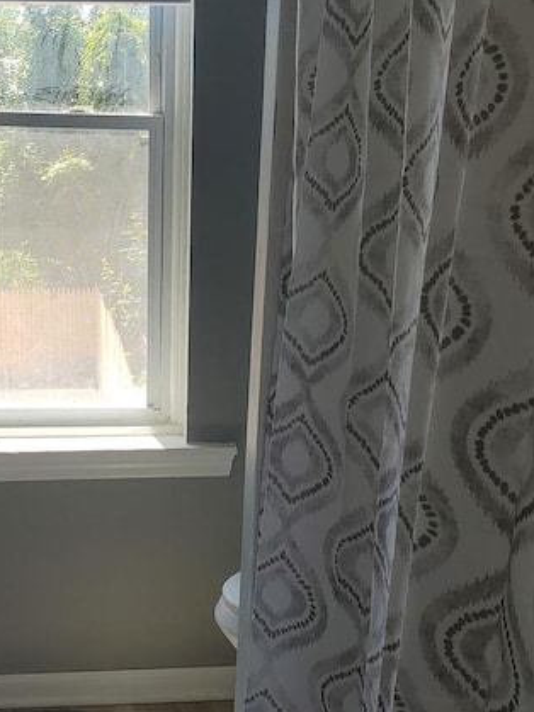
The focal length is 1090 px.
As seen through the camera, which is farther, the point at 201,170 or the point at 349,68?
the point at 201,170

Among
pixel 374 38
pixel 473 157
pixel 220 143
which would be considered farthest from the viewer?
pixel 220 143

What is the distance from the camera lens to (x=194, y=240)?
270cm

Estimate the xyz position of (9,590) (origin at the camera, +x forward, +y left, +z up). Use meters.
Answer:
(2.80, 0.68, -0.62)

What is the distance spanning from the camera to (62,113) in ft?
8.79

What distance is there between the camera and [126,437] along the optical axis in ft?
9.28

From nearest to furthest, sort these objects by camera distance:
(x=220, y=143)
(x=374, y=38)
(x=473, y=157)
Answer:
(x=473, y=157) → (x=374, y=38) → (x=220, y=143)

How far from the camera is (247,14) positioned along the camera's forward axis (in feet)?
8.55

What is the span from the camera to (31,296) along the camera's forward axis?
2766mm

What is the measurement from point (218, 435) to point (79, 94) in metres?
0.93

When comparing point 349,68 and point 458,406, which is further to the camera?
point 349,68

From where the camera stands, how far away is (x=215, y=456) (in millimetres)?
2790

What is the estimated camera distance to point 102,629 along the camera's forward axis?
113 inches

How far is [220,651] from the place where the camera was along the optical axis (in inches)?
116

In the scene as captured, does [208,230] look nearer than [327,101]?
No

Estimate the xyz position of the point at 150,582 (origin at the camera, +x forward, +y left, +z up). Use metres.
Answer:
(2.88, 0.31, -0.61)

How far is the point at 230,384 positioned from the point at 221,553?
0.47 metres

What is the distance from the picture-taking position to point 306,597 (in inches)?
59.5

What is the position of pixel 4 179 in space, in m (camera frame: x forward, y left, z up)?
(2.69, 0.66, 0.44)

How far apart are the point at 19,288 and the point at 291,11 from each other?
4.45 feet

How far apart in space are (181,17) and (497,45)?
6.15ft

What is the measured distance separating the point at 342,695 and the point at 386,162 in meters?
0.72

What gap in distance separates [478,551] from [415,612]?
0.09 metres
